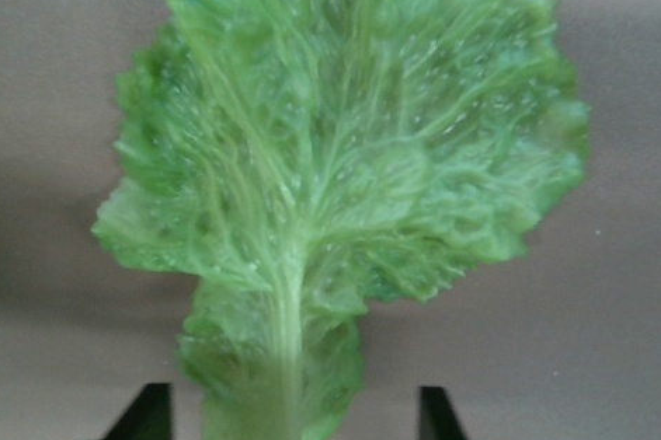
What lateral offset do the fingertips have to make up to be aligned with the lettuce leaf at column 345, row 152?
Answer:
0.5 inches to the right
Depth to the lettuce leaf at column 345, row 152, please.
a: 1.4 inches b: 5.0 inches c: 2.7 inches
Answer:
b
In the gripper's own coordinates, how far up or down is the lettuce leaf at column 345, row 152 from its approach axis?
a: 3.0 inches up b: 3.0 inches down
Answer:
a
